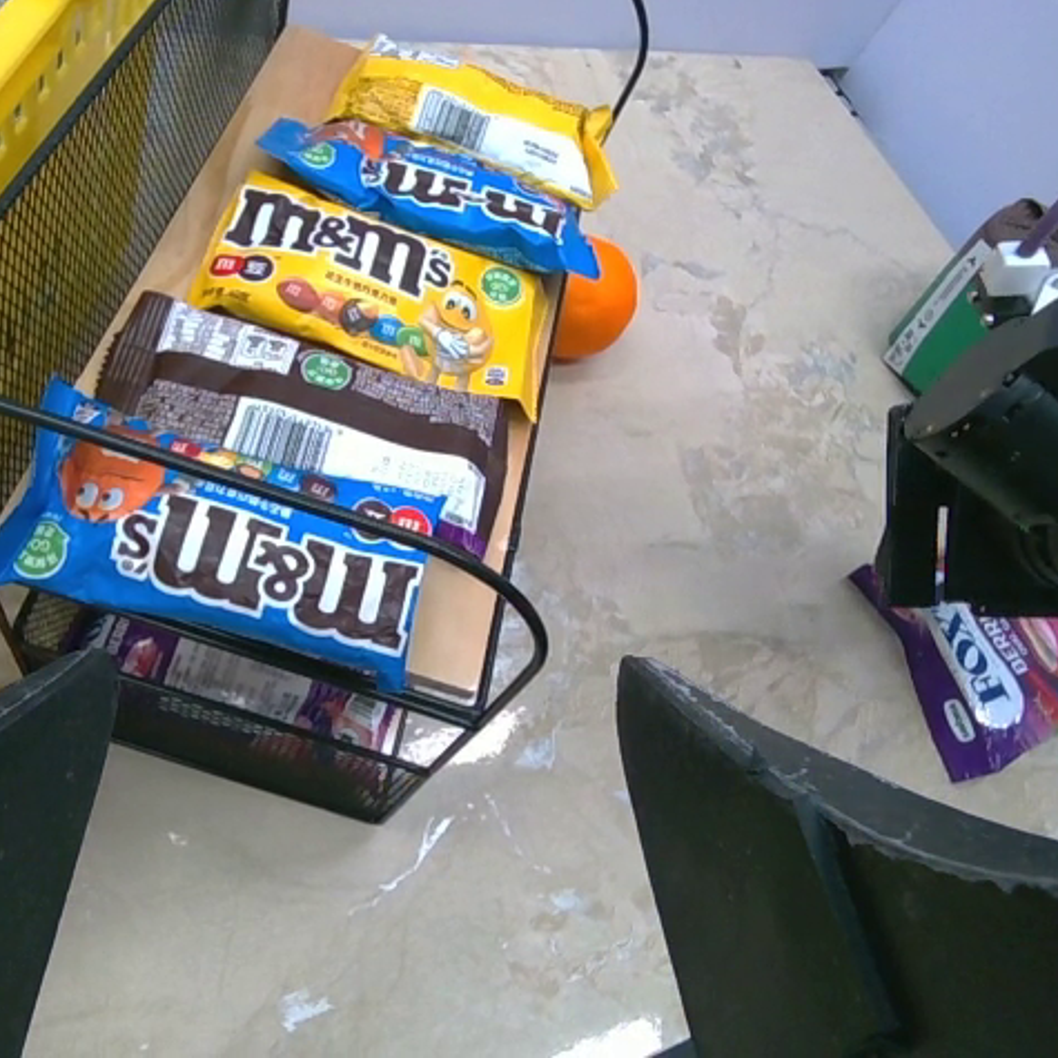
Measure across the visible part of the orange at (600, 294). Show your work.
True size ≈ 6.8 cm
Opposite edges: (588, 354), (612, 243)
Size in pixels = √((612 − 588)² + (354 − 243)²) = 114 px
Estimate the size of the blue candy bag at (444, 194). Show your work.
True size ≈ 13.2 cm
Opposite edges: (267, 132), (588, 245)
Size in pixels = √((588 − 267)² + (245 − 132)²) = 340 px
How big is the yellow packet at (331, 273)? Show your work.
True size ≈ 12.2 cm
Opposite edges: (214, 234), (537, 343)
Size in pixels = √((537 − 214)² + (343 − 234)²) = 341 px
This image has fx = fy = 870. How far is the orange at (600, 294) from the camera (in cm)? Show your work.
Depth = focal length × true size ÷ size in pixels = 870 × 6.8 ÷ 114 = 51.9 cm
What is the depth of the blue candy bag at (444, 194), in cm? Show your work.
Depth = focal length × true size ÷ size in pixels = 870 × 13.2 ÷ 340 = 33.8 cm
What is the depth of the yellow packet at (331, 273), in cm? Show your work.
Depth = focal length × true size ÷ size in pixels = 870 × 12.2 ÷ 341 = 31.1 cm
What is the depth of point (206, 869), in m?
0.372
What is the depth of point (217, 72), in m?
0.322
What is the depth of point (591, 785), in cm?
43.5
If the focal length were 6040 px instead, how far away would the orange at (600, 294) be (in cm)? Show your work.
Depth = focal length × true size ÷ size in pixels = 6040 × 6.8 ÷ 114 = 360.3 cm
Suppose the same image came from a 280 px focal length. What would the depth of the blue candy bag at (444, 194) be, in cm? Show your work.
Depth = focal length × true size ÷ size in pixels = 280 × 13.2 ÷ 340 = 10.9 cm
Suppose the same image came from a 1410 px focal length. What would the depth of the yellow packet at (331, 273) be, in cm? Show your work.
Depth = focal length × true size ÷ size in pixels = 1410 × 12.2 ÷ 341 = 50.4 cm
